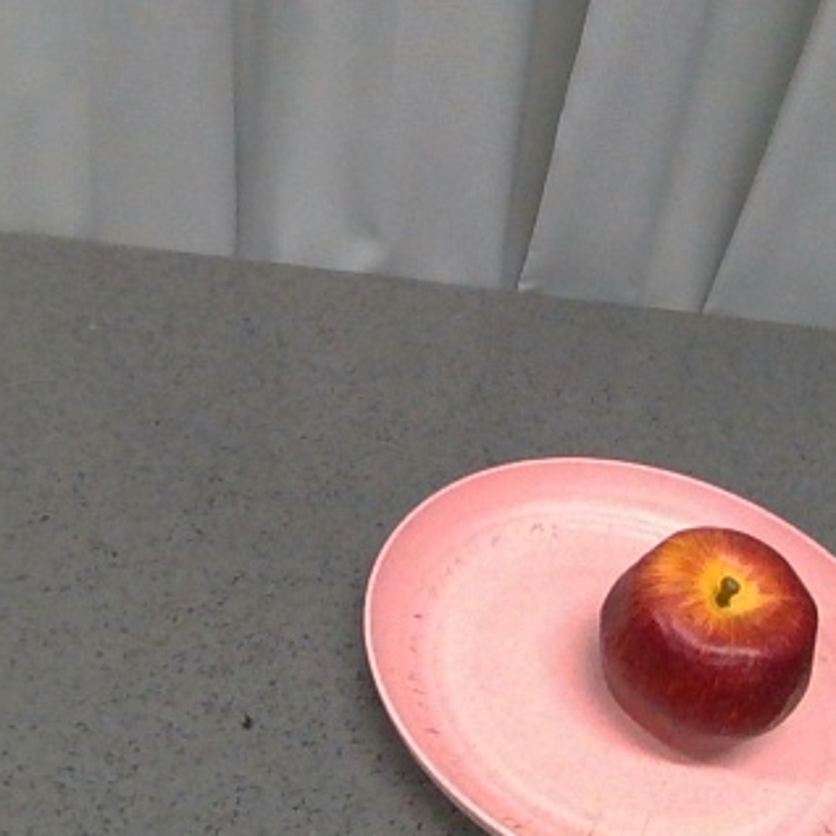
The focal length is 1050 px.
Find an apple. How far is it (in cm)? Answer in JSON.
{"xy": [708, 634], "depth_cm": 37.6}
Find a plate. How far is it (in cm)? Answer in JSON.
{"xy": [498, 674], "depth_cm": 43.9}
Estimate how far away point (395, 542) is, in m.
0.469
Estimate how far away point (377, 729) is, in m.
0.418
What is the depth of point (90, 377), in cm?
61.5
